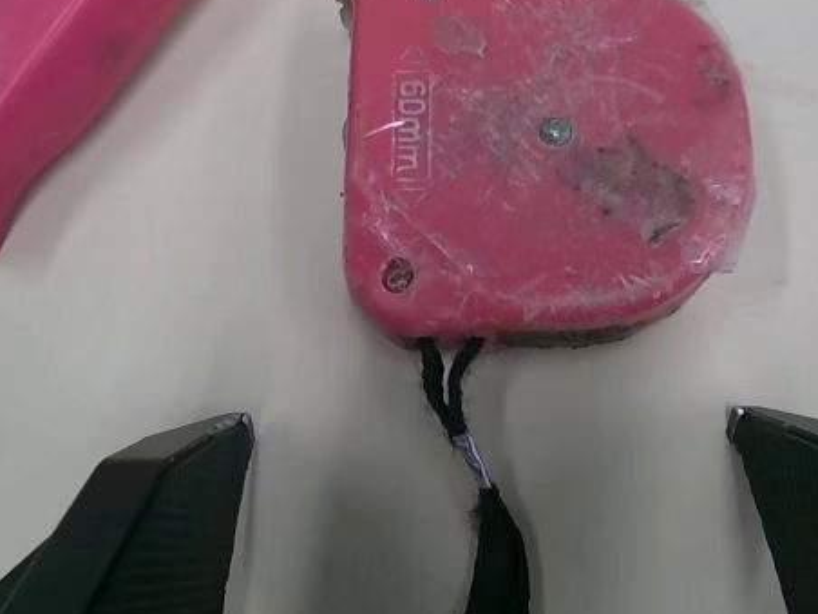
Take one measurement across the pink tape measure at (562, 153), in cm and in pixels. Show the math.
Physical span ≈ 5.3 cm
Endpoints: (346, 153), (751, 153)
Span in the image = 751 - 346 = 405 px
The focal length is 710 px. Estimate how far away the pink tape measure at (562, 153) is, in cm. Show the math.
Depth = focal length * physical span / span in the image = 710 * 5.3 / 405 = 9.3 cm
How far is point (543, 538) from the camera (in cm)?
9.7
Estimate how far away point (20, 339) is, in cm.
10.6
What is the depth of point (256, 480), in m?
0.101
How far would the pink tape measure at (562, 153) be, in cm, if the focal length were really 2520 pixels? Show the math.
Depth = focal length * physical span / span in the image = 2520 * 5.3 / 405 = 33.0 cm
